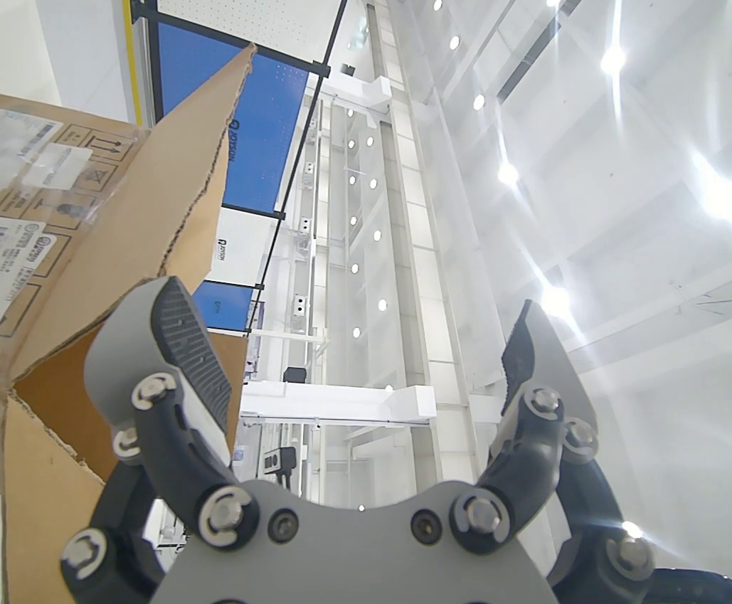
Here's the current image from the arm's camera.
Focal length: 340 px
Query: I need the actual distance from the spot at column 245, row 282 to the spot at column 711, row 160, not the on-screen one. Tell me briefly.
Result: ~16.2 ft
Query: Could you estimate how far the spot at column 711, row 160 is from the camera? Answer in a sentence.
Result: It's about 9.6 ft away.
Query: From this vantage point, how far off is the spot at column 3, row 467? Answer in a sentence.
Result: I'd say 0.4 ft.
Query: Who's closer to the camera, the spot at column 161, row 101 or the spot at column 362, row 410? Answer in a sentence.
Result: The nearer one is the spot at column 161, row 101.
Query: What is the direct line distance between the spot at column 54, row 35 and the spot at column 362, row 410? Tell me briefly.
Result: 18.8 ft
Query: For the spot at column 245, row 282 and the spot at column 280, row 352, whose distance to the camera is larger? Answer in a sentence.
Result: It's the spot at column 280, row 352.
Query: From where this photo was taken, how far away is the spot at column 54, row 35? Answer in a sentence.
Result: That's 3.8 ft.
